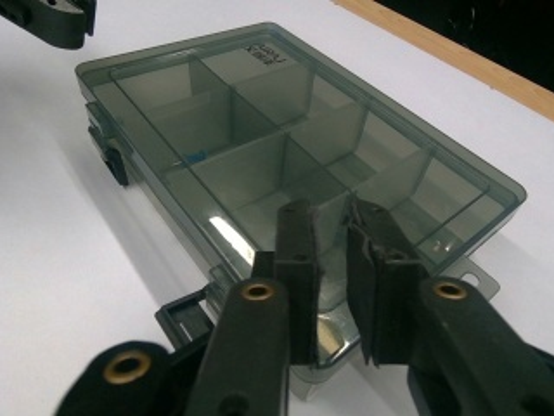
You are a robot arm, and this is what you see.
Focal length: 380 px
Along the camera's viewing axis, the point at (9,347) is 0.151 m out.
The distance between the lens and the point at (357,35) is 0.366 m.
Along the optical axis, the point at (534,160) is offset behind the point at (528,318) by 0.082 m.
